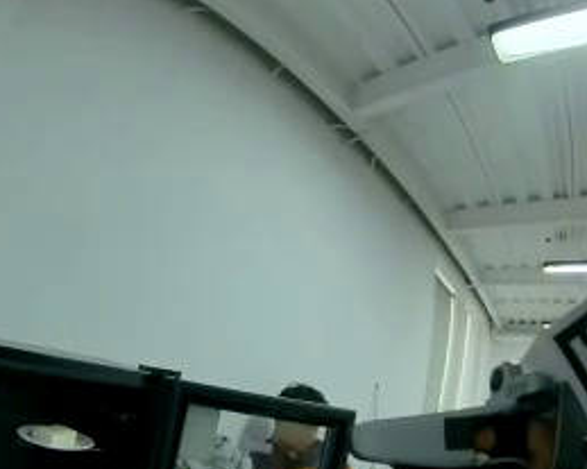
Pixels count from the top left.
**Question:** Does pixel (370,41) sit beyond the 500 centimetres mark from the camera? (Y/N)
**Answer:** N.

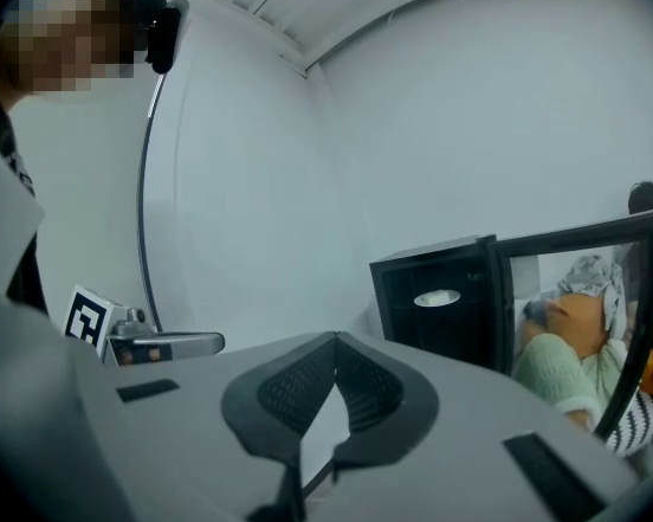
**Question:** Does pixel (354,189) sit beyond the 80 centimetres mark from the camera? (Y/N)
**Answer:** Y.

